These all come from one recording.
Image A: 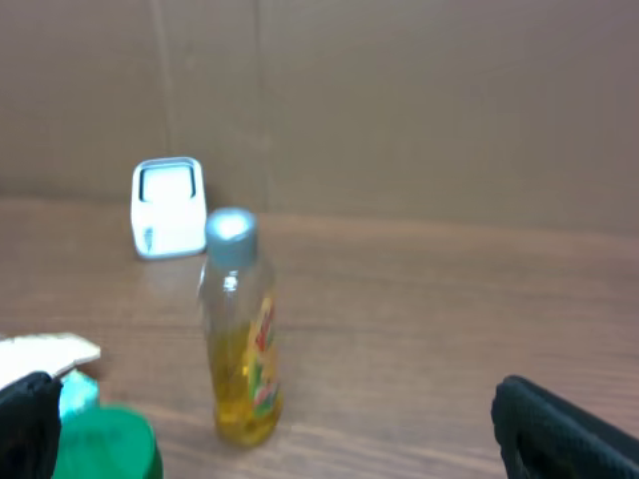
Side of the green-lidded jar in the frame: left.
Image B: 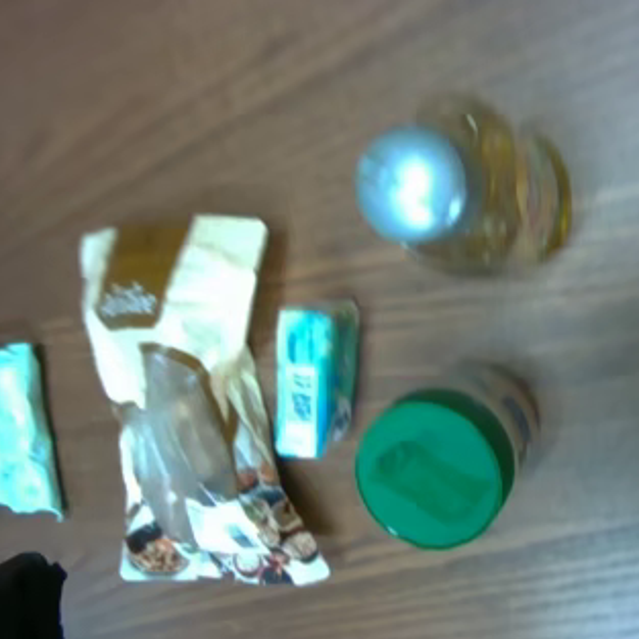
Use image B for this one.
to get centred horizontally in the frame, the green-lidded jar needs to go left.
